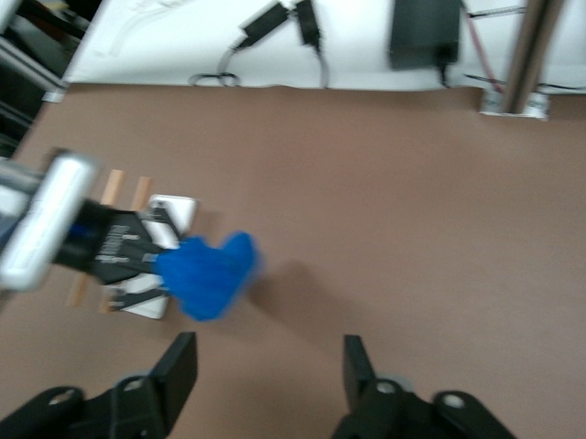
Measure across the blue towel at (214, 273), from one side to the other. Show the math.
True size ~ 7.7 cm
Edges: (193, 237), (231, 302)
Apparent size = sqrt((231 - 193)**2 + (302 - 237)**2) = 75 px
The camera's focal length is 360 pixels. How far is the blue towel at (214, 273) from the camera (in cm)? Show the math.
Distance = focal length * true size / apparent size = 360 * 7.7 / 75 = 37.0 cm
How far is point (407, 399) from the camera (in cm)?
11.1
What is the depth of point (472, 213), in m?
0.53
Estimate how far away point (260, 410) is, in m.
0.54
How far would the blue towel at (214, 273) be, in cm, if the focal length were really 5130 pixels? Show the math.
Distance = focal length * true size / apparent size = 5130 * 7.7 / 75 = 526.7 cm
